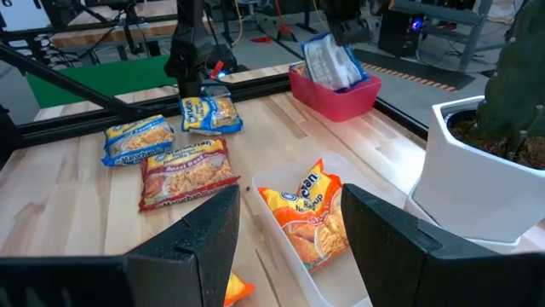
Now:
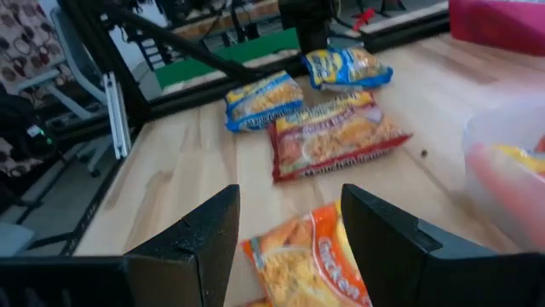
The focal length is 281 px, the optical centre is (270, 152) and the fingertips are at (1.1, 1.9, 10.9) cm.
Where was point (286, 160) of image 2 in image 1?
[150, 194]
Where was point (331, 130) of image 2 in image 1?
[186, 171]
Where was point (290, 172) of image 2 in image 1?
[152, 203]
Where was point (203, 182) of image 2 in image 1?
[76, 213]
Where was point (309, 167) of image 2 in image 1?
[166, 200]
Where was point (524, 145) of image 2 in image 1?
[287, 190]
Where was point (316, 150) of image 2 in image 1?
[173, 186]
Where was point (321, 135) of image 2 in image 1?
[178, 174]
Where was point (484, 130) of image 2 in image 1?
[269, 179]
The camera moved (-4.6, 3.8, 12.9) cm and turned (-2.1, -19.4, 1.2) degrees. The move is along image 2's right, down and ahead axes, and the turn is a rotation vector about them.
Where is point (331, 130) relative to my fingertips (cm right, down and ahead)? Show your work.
In image 1: (186, 171)
Lens distortion: small
Without the rotation = (186, 171) rotated by (2.1, 19.4, -1.2) degrees = (284, 161)
Parallax in x = 284 - 331 = -47 px
Pixels from centre = 284 - 270 = 14 px
Depth = (focal length * move right - pixels from centre * move ahead) / parallax = (281 * (-4.6) - 14 * 12.9) / (-47) = (-1292.6 - 180.6) / (-47) = -1473.2 / (-47) = 31.3 cm
Right of the camera = (x - centre x) * depth / focal length = (331 - 270) * 31.3 / 281 = 6.8 cm
Down from the camera = (y - centre y) * depth / focal length = (130 - 152) * 31.3 / 281 = -2.5 cm
Offset = (right, down, depth) - fingertips = (6.8, -2.5, 31.3) - (1.1, 1.9, 10.9) = (5.7, -4.4, 20.4) cm
Between the fingers? no
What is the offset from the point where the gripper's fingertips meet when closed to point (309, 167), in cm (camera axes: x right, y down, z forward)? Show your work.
In image 1: (166, 200)
Lens distortion: small
Without the rotation = (166, 200) rotated by (2.1, 19.4, -1.2) degrees = (267, 188)
Parallax in x = 267 - 309 = -42 px
Pixels from centre = 267 - 270 = -3 px
Depth = (focal length * move right - pixels from centre * move ahead) / parallax = (281 * (-4.6) - (-3) * 12.9) / (-42) = (-1292.6 - (-38.7)) / (-42) = -1253.9 / (-42) = 29.9 cm
Right of the camera = (x - centre x) * depth / focal length = (309 - 270) * 29.9 / 281 = 4.1 cm
Down from the camera = (y - centre y) * depth / focal length = (167 - 152) * 29.9 / 281 = 1.6 cm
Offset = (right, down, depth) - fingertips = (4.1, 1.6, 29.9) - (1.1, 1.9, 10.9) = (3.0, -0.3, 19.0) cm
Between the fingers? no
